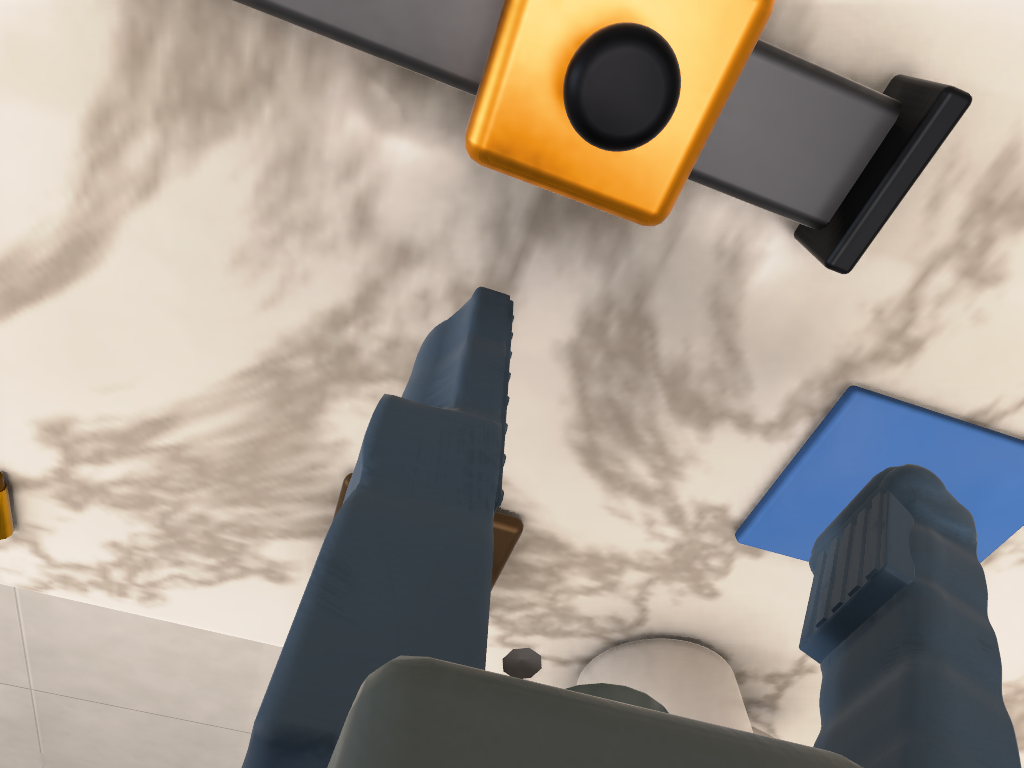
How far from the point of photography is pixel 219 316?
20.2cm

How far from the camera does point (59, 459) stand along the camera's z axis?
23.9 cm

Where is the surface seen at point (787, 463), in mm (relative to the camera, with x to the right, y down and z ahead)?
(105, 30, 229)

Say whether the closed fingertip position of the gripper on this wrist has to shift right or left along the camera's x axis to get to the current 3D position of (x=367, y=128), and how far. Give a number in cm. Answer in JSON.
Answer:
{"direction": "left", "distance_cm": 3.6}

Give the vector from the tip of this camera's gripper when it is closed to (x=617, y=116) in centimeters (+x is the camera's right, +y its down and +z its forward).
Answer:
(2.2, -3.8, -4.8)

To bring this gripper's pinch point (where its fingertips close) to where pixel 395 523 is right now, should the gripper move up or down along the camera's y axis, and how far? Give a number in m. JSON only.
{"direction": "down", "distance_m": 0.025}

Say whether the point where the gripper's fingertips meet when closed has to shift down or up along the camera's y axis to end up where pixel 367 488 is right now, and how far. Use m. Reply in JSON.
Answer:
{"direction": "down", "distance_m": 0.021}

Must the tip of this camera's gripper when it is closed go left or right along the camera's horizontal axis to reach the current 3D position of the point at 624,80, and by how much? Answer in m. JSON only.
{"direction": "right", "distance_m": 0.023}

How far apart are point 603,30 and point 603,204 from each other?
1.47 inches

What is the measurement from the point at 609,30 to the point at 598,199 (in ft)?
0.119

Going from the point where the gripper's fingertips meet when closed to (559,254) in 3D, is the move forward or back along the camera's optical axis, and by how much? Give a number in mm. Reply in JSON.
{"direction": "forward", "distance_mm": 36}

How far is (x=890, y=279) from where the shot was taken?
0.188 meters

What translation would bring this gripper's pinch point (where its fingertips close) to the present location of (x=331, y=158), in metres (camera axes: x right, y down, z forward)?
(-0.048, -0.057, 0.022)

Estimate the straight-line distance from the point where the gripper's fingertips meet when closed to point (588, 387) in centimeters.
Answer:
7.0

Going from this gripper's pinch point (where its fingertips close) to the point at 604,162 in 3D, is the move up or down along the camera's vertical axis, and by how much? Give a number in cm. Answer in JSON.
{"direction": "up", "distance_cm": 3.8}

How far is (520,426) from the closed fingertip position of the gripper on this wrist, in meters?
0.077

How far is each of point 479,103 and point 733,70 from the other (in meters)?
0.049

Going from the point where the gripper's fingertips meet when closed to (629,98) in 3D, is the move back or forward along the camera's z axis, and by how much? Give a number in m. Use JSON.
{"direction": "back", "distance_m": 0.050}

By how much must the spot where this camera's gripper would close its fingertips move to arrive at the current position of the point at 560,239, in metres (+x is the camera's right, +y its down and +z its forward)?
(0.019, -0.036, 0.033)

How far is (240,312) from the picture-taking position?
0.658ft
